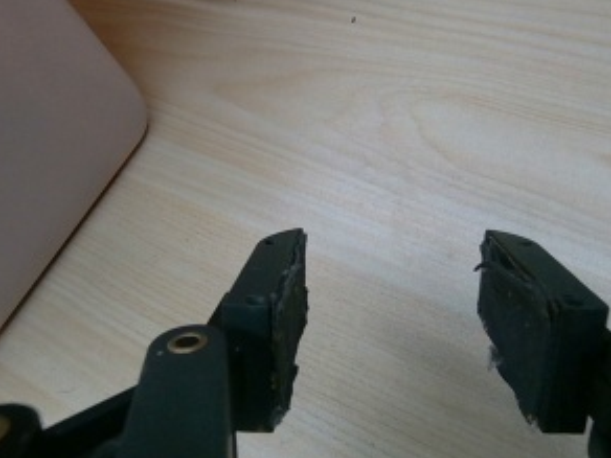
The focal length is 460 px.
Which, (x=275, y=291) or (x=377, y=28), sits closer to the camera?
(x=275, y=291)

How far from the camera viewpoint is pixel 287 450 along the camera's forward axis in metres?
0.133

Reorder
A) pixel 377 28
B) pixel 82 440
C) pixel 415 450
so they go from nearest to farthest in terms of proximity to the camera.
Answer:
pixel 82 440 < pixel 415 450 < pixel 377 28

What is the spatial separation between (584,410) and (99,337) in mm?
152

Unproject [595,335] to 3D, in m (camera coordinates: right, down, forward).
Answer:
(0.045, 0.017, 0.065)

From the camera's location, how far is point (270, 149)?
183 mm

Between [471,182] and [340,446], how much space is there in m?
0.095

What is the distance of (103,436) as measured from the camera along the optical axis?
6.6cm

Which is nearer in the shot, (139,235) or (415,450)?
(415,450)

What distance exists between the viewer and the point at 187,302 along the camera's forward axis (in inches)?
6.42

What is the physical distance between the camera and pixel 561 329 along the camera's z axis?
0.066m

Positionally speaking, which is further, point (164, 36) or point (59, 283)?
point (164, 36)

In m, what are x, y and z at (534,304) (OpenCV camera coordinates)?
(0.038, 0.013, 0.072)

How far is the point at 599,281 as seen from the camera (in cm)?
12.8

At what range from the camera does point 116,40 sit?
0.237 meters

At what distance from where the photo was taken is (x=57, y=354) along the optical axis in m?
0.168

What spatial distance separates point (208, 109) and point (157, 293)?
0.082 m

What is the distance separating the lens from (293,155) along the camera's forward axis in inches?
7.02

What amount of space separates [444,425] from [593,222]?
79 millimetres

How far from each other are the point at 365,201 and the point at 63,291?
0.383 ft

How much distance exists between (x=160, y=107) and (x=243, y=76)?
0.129 feet

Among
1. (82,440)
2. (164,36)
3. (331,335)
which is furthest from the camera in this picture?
(164,36)

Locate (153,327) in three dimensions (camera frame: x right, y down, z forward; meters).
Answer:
(-0.052, 0.034, 0.162)
